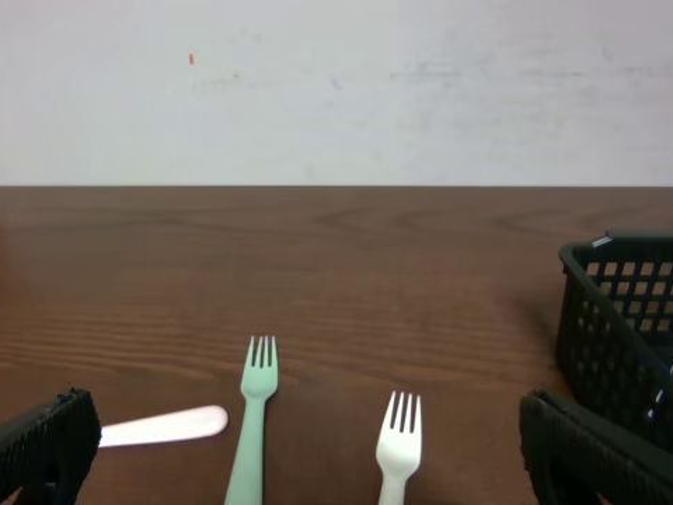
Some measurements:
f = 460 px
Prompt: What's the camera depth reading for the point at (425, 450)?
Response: 27.7 cm

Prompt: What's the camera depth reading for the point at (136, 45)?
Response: 52.8 cm

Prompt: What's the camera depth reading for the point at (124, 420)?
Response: 29.0 cm

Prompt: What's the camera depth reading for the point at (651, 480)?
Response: 6.5 cm

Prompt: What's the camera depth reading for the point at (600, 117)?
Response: 56.8 cm

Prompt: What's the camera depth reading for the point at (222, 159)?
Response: 60.2 cm

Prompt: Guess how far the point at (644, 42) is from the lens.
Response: 52.6 cm

